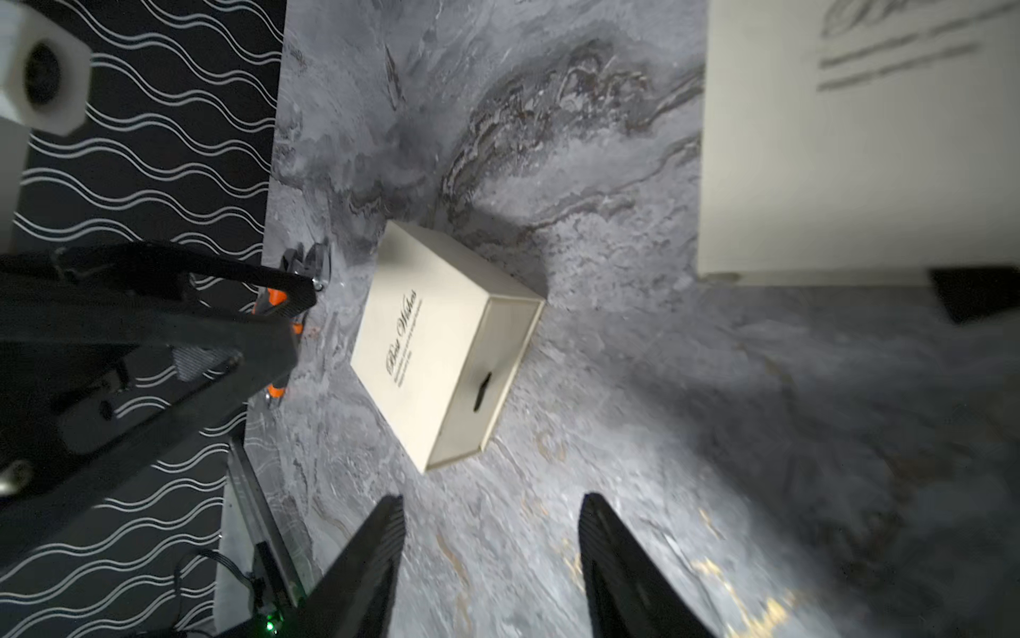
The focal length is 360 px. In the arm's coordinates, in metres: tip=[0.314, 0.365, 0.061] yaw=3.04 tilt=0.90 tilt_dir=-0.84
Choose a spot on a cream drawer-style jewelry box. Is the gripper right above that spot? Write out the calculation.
Cream drawer-style jewelry box: pixel (451, 315)
Spot straight below the gripper: (591, 468)
Offset right in the picture ≈ -0.038 m
Offset up in the picture ≈ 0.053 m
Picture right, in the arm's axes = (cos(yaw), sin(yaw)) = (cos(3.04), sin(3.04)) = (-0.995, 0.101)
Picture up, in the arm's axes = (-sin(yaw), cos(yaw)) = (-0.101, -0.995)
Move = offset right × picture right + offset up × picture up = -0.038 × (-0.995, 0.101) + 0.053 × (-0.101, -0.995) = (0.032, -0.057) m
New position = tip + move = (0.314, 0.365) + (0.032, -0.057) = (0.346, 0.308) m
Length of the move = √(0.032² + (-0.057)²) = 0.065 m
Lined up (within 0.02 m)? 0.065 ≥ 0.02, so no
